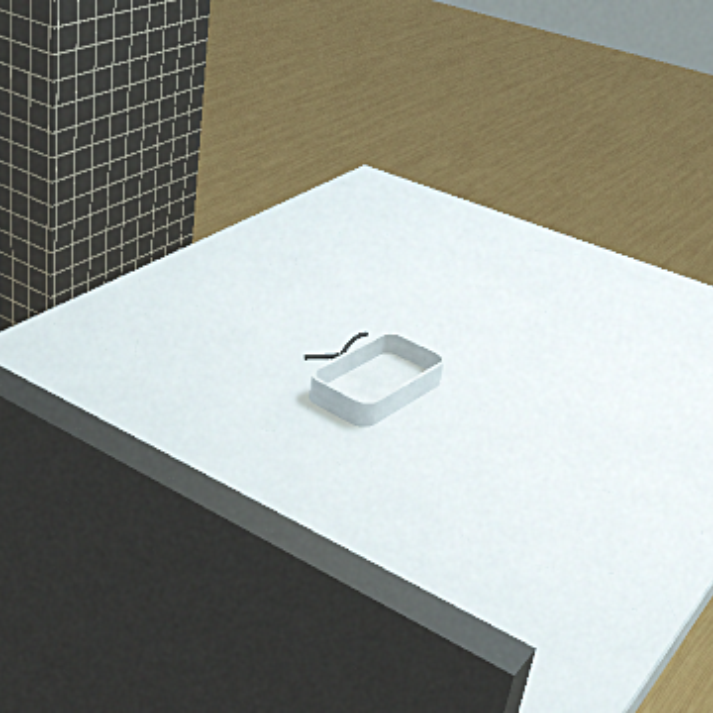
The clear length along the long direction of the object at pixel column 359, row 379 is 128 mm.
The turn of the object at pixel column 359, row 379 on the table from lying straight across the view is 52°.
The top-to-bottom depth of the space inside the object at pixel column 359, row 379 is 22 mm.
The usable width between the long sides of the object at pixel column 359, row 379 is 67 mm.
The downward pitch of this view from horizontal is 30°.
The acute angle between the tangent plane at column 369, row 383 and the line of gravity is 90°.
